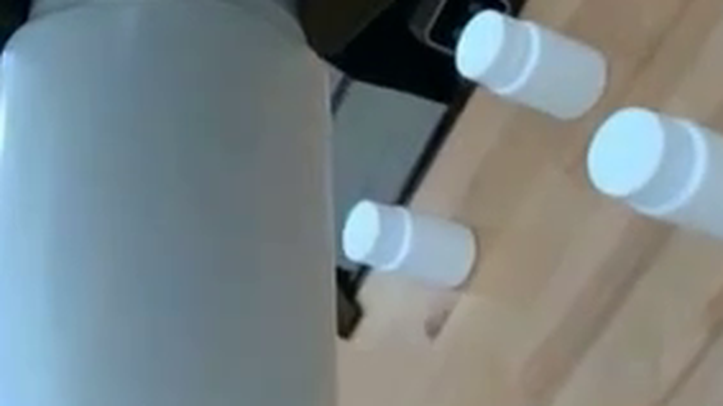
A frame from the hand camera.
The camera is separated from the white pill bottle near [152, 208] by 7.9 cm.
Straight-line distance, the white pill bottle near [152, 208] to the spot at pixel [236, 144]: 1.1 cm.
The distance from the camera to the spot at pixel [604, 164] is 33.2 cm.
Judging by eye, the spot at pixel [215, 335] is 7.7 cm from the camera.
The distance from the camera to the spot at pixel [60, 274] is 7.7 cm.
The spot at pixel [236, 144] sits 8.4 cm from the camera.
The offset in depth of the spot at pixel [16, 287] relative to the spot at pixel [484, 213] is -41.6 cm.
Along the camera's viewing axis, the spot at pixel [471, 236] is 49.5 cm out.
